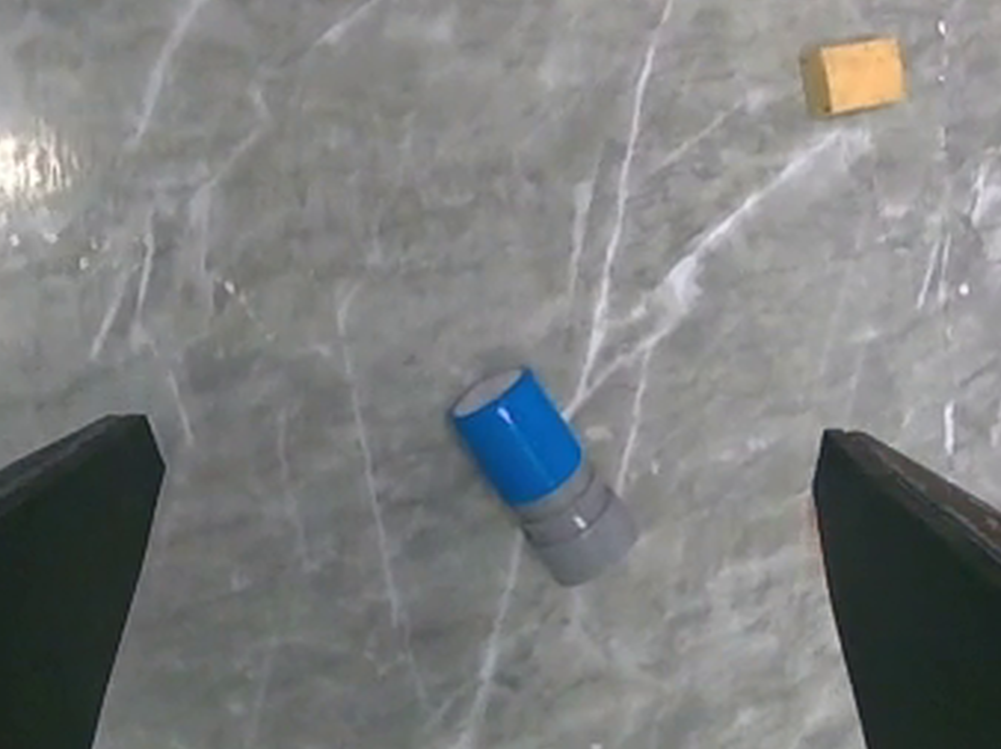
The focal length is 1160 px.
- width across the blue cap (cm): 3
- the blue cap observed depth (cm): 32
